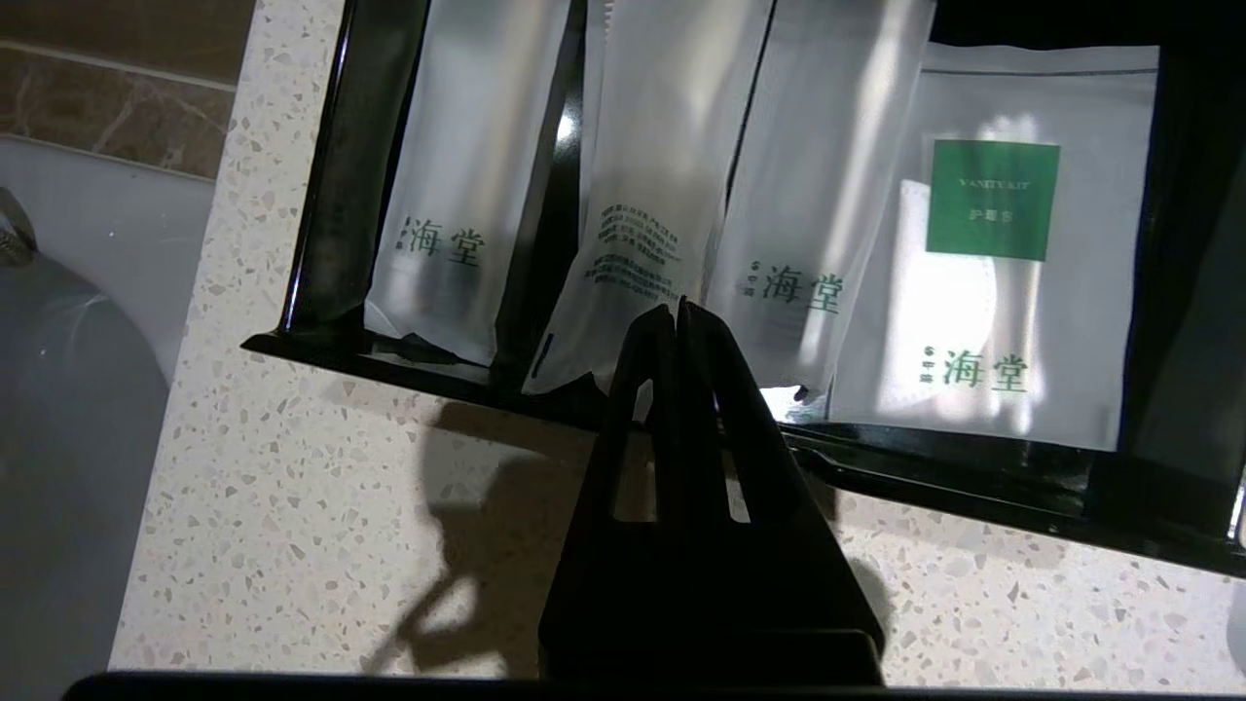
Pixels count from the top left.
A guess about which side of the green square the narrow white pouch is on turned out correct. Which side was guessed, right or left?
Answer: Left.
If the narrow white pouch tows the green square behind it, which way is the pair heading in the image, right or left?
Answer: Left.
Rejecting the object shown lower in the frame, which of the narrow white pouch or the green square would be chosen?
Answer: The narrow white pouch.
